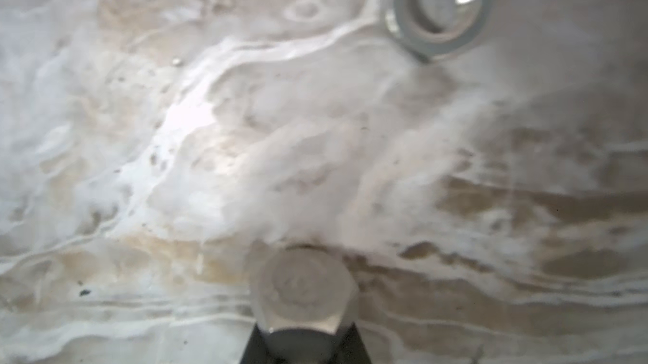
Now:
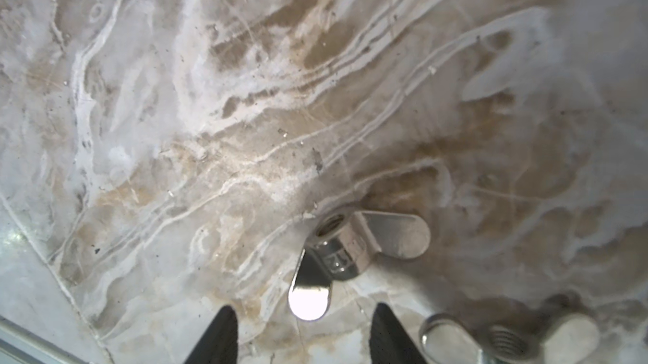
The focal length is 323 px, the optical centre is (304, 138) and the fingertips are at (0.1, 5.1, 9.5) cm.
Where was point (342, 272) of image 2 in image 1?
out of view
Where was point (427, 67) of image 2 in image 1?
out of view
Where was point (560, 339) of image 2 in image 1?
out of view
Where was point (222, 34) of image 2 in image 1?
[472, 171]
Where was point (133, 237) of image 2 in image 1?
[161, 306]
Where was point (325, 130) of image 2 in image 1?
[510, 336]
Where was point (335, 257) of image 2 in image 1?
out of view
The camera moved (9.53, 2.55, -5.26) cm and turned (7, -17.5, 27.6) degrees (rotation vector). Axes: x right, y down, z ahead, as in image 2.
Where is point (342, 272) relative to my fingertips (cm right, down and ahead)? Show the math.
Same point in image 1: out of view, so can't triangulate
Depth by eye ≈ 11.1 cm
Right of the camera ≈ 1.3 cm
Down from the camera ≈ 4.3 cm
Offset = (right, down, depth) - fingertips = (1.3, 4.3, 11.1) - (0.1, 5.1, 9.5) = (1.2, -0.8, 1.6) cm
Between the fingers? no
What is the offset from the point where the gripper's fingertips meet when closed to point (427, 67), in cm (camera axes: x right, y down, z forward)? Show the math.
Same point in image 1: out of view, so can't triangulate
Depth by eye ≈ 10.2 cm
Right of the camera = (x - centre x) × depth / focal length = (427 - 304) × 10.2 / 323 = 3.9 cm
Down from the camera = (y - centre y) × depth / focal length = (67 - 138) × 10.2 / 323 = -2.2 cm
Offset = (right, down, depth) - fingertips = (3.9, -2.2, 10.2) - (0.1, 5.1, 9.5) = (3.8, -7.3, 0.7) cm
Between the fingers? no
